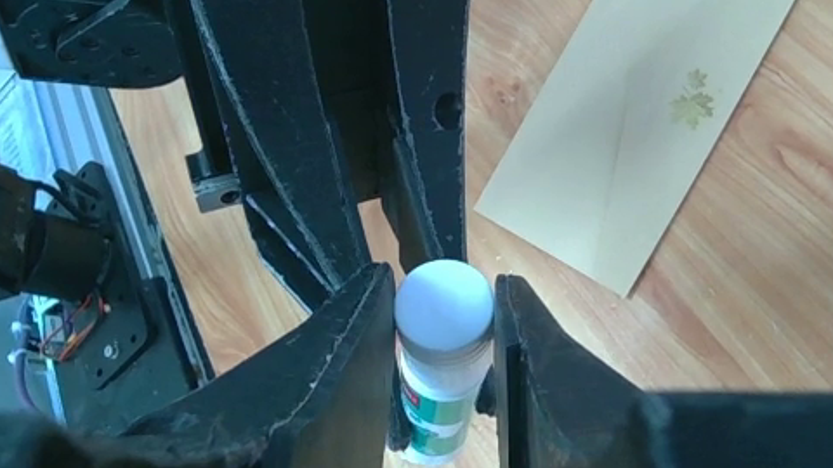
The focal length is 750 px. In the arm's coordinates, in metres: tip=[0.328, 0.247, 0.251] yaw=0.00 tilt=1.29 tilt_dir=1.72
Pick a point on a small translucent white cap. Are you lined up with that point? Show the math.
Small translucent white cap: at (441, 300)
Where the gripper would land if lowered straight down: (443, 286)
Error right in the image ≈ 0.003 m
Error up in the image ≈ -0.004 m
Image right, in the arm's axes = (cos(yaw), sin(yaw)) = (cos(0.00), sin(0.00)) = (1.000, 0.000)
Image up, in the arm's axes = (-sin(yaw), cos(yaw)) = (0.000, 1.000)
Move = error right * image right + error up * image up = 0.003 * (1.000, 0.000) + (-0.004) * (0.000, 1.000) = (0.003, -0.004) m
Target = tip + move = (0.328, 0.247) + (0.003, -0.004) = (0.331, 0.243) m
Distance to move = sqrt(0.003^2 + (-0.004)^2) = 0.005 m
Lined up (within 0.02 m)? 0.005 < 0.02, so yes
